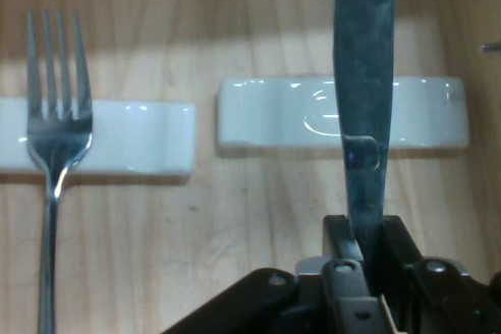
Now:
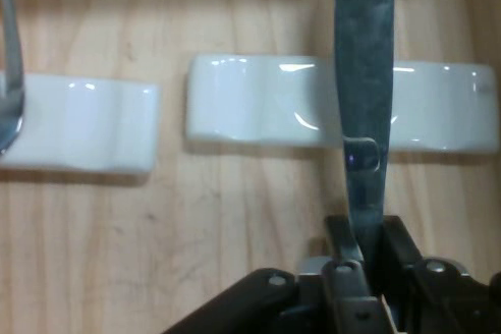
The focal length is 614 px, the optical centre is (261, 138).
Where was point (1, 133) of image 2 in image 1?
[76, 147]
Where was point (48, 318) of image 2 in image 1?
[116, 290]
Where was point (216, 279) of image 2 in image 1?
[246, 256]
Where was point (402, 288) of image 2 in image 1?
on the gripper
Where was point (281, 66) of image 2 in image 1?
[292, 85]
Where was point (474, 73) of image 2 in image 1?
[447, 84]
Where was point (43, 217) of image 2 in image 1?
[109, 212]
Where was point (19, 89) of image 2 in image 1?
[88, 111]
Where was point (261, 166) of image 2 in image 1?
[278, 166]
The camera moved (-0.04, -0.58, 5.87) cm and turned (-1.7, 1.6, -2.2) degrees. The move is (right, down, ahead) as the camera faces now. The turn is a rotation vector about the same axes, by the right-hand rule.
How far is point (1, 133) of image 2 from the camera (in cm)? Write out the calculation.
Match in image 1: (76, 147)
Lens distortion: small
Without the rotation = (76, 147) rotated by (1.7, -1.6, 2.2) degrees = (57, 121)
Shift in x = 57 - 1 = 56 px
Pixels from centre = 57 - 261 = -204 px
Depth = (focal length * move right - pixels from centre * move ahead) / shift = (614 * (-0.04) - (-204) * 5.87) / 56 = (-24.56 - (-1197.48)) / 56 = 1172.92 / 56 = 20.9 cm
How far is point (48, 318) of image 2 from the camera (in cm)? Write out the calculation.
Match in image 1: (116, 290)
Lens distortion: small
Without the rotation = (116, 290) rotated by (1.7, -1.6, 2.2) degrees = (93, 266)
Shift in y = 266 - 318 = -52 px
Pixels from centre = 266 - 138 = 128 px
Depth = (focal length * move down - pixels from centre * move ahead) / shift = (614 * (-0.58) - 128 * 5.87) / (-52) = (-356.12 - 751.36) / (-52) = -1107.48 / (-52) = 21.3 cm
